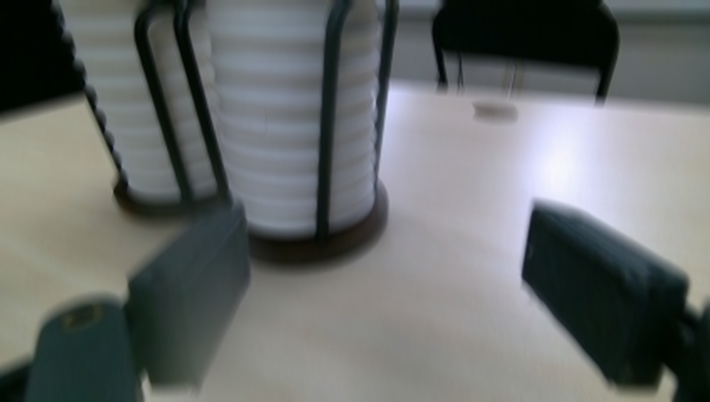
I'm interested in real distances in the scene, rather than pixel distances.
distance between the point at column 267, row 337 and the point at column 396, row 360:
57 millimetres
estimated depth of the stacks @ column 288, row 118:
166 millimetres
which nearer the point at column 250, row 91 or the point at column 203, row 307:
the point at column 203, row 307
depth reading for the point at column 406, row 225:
231 millimetres
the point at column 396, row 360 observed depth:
149 millimetres
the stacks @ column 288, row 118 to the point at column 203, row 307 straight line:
109 millimetres
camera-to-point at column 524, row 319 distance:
166 millimetres
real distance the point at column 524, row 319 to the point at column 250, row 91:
162 millimetres
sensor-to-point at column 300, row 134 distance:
168 millimetres
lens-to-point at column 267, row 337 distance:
161 millimetres
